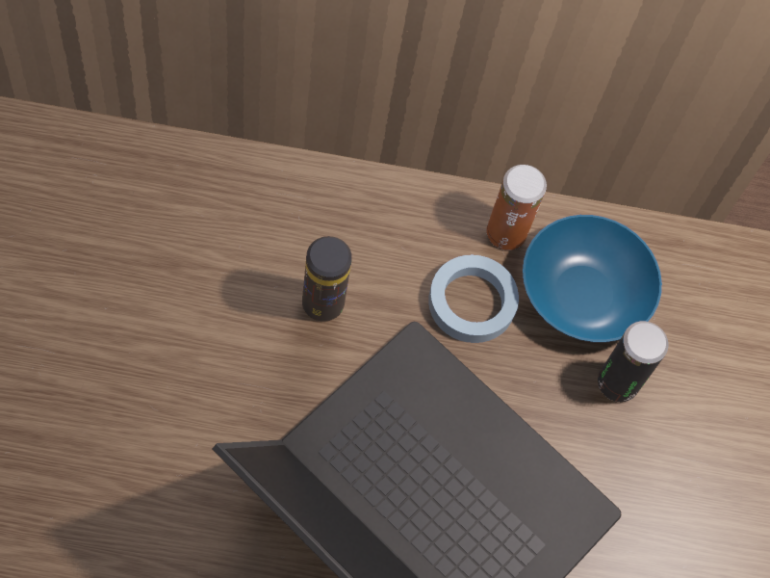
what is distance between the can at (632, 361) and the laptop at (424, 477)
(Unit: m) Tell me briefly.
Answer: Just about 0.28m.
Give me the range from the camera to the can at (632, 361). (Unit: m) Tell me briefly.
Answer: Maybe 1.56m.
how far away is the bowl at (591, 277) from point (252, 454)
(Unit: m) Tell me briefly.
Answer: Estimated: 0.53m.
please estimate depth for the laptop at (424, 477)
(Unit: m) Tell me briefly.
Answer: The camera is 1.59m from the laptop at (424, 477).
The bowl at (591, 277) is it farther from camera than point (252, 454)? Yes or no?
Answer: Yes
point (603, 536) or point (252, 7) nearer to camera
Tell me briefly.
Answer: It looks like point (603, 536) is nearer.
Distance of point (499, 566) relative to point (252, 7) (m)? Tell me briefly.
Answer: They're about 0.97m apart.
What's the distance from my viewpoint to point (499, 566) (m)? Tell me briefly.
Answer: The camera is 1.56m from point (499, 566).
